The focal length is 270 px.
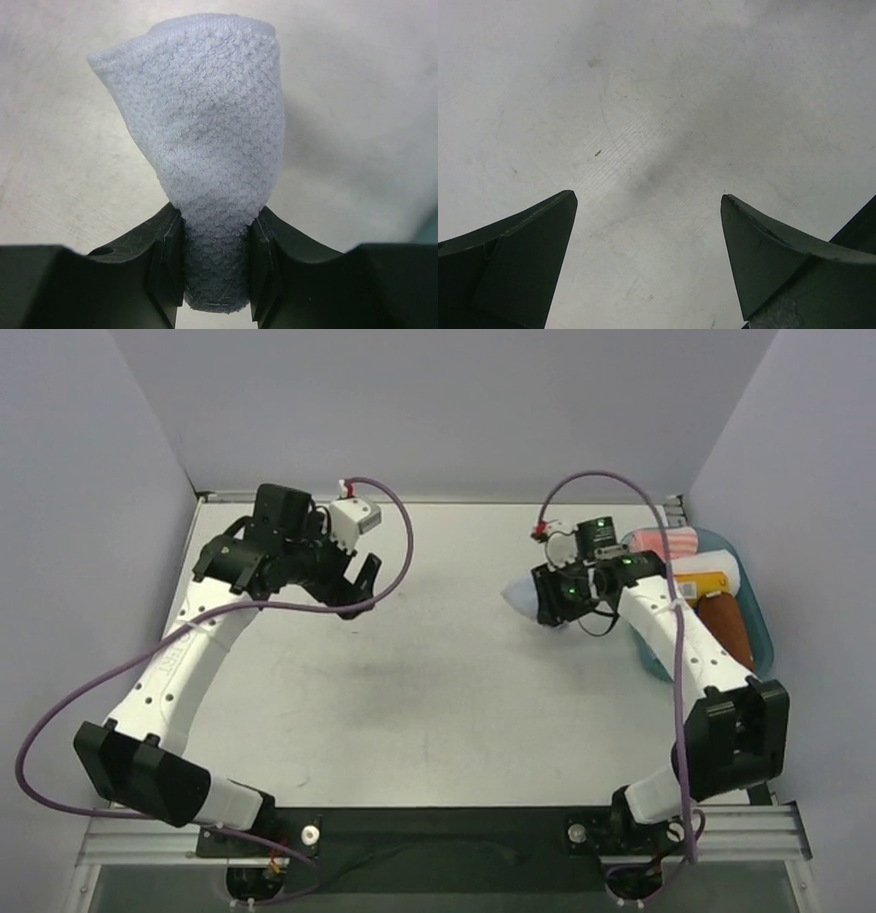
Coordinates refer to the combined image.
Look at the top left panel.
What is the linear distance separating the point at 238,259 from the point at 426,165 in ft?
0.831

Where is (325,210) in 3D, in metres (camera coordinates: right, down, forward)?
(0.115, 0.050, 0.287)

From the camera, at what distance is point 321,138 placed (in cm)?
26.7

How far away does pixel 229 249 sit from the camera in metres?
0.109

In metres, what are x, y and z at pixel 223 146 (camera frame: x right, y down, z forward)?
(0.002, -0.006, 0.101)

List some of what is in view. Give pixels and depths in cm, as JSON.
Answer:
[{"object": "rolled pale light-blue towel", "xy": [213, 116], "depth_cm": 9.8}]

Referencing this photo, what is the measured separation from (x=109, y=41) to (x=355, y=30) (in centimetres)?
23.1

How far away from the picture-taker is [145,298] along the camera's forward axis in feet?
0.209

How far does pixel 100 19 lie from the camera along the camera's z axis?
25.8 cm

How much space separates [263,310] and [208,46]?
9.1cm

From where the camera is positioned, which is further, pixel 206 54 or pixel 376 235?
pixel 376 235

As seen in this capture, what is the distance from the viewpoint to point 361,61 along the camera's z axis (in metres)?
0.245

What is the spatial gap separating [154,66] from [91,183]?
0.250 meters

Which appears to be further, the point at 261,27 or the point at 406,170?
the point at 406,170

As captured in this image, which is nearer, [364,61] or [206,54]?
[206,54]

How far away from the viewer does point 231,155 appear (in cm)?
10.2

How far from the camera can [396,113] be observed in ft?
0.832

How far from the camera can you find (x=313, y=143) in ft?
0.885
